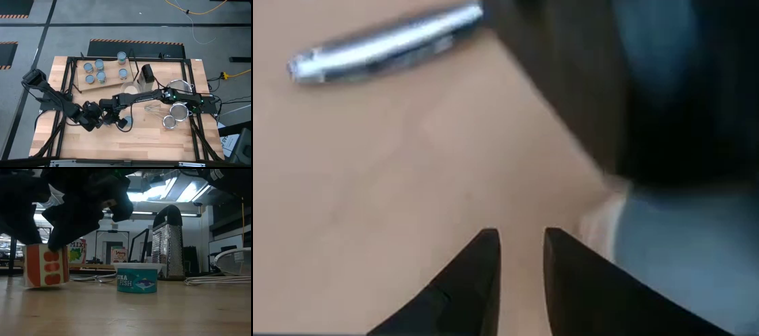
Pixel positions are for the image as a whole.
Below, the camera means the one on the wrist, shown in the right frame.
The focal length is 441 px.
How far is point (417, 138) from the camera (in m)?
0.182
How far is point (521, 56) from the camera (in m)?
0.066
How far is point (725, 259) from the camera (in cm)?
12.6
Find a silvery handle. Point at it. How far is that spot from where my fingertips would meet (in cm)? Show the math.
Where the fingertips would meet: pixel (518, 244), depth ~ 11.0 cm
Silvery handle: pixel (385, 45), depth ~ 18.7 cm
Forward = object depth - fingertip depth = 18.7 - 11.0 = 7.7 cm
Right of the fingertips ~ -5.0 cm
Down from the fingertips ~ -7.1 cm
Straight-line distance = sqrt(forward**2 + right**2 + down**2) = sqrt(7.7**2 + (-5.0)**2 + (-7.1)**2) = 11.6 cm
